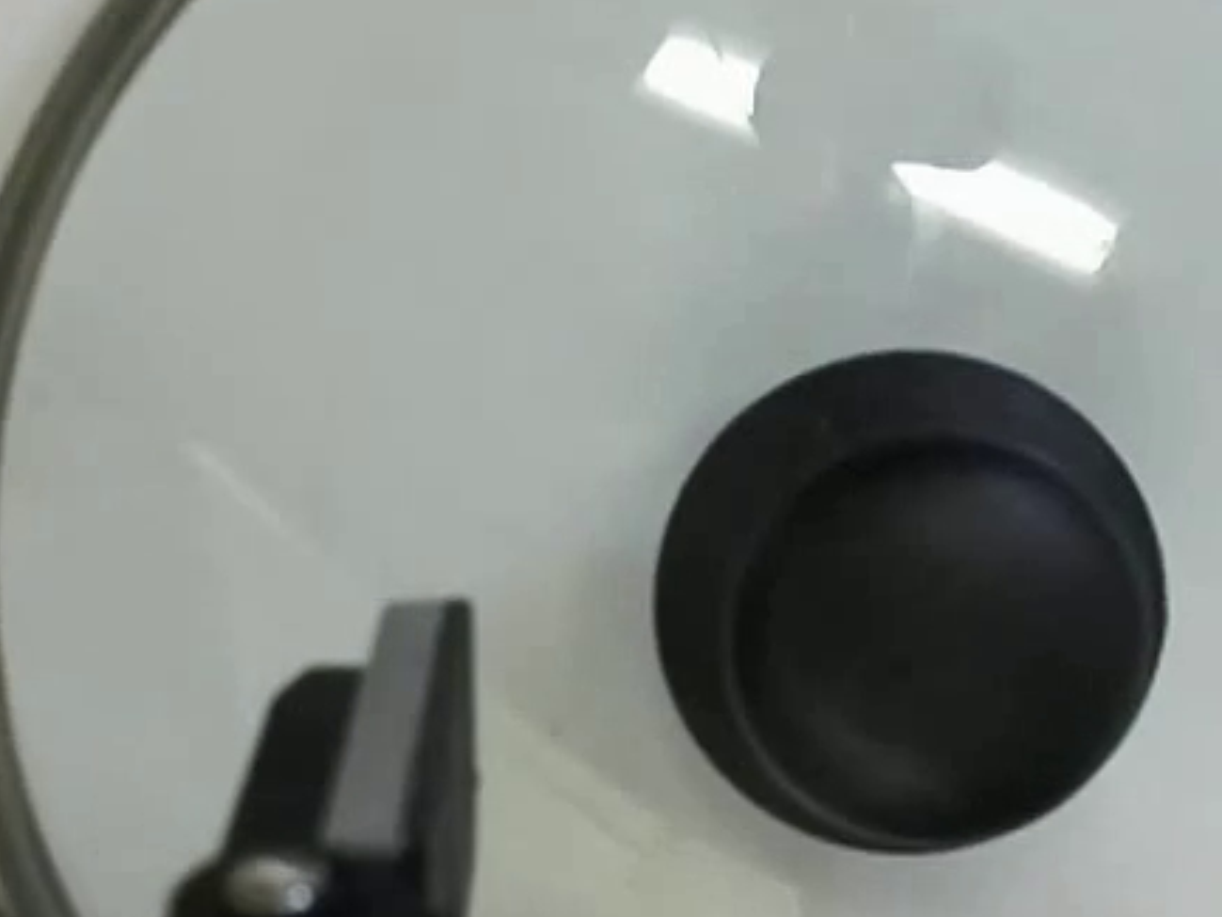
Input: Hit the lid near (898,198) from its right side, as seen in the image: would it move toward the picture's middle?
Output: yes
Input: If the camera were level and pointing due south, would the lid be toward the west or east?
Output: west
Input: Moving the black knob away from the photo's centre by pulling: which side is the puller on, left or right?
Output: right
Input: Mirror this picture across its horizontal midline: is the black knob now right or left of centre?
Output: right
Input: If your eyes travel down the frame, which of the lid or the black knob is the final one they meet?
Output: the black knob
